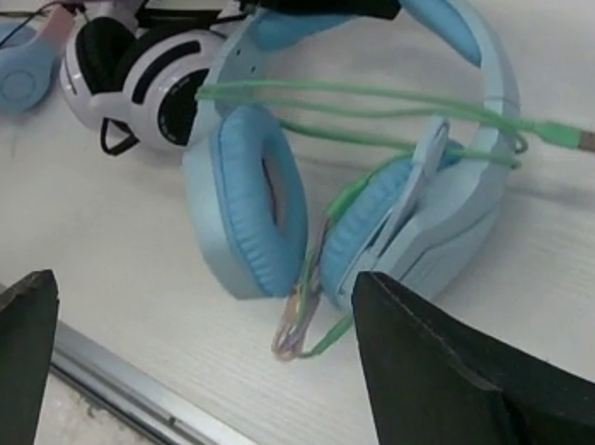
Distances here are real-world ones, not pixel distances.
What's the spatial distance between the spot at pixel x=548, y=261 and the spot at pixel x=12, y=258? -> 451 mm
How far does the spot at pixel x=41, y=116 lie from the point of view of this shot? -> 626 mm
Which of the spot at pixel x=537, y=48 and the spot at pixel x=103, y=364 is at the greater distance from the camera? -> the spot at pixel x=103, y=364
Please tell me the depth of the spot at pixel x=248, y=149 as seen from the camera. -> 373 mm
